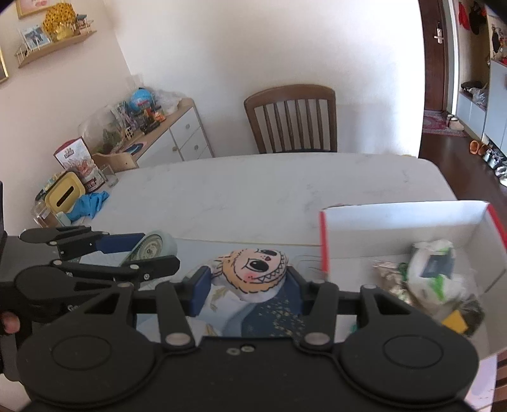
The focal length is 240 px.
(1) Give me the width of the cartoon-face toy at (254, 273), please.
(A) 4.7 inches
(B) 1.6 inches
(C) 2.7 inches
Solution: B
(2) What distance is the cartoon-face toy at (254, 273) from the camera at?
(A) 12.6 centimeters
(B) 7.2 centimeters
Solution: A
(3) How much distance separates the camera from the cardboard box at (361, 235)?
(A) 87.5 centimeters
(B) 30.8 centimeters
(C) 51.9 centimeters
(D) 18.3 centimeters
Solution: B
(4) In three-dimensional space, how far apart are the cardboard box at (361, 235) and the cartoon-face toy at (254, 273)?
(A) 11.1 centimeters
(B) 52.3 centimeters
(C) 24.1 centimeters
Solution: C
